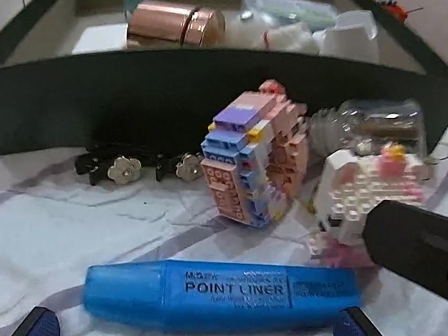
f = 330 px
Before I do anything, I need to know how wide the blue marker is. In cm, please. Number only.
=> 2.5
